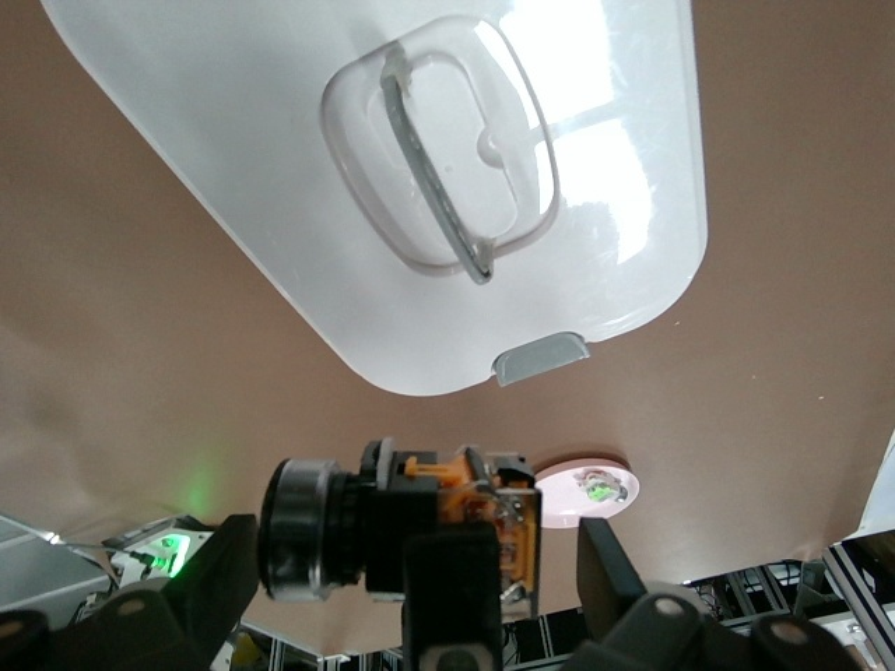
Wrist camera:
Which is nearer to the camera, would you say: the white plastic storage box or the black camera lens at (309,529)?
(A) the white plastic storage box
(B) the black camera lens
B
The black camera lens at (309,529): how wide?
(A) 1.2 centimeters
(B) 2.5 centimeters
B
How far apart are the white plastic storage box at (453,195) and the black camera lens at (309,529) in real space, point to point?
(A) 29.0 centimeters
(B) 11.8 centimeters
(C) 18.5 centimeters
C
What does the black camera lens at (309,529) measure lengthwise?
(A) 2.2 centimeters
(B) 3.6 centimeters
B
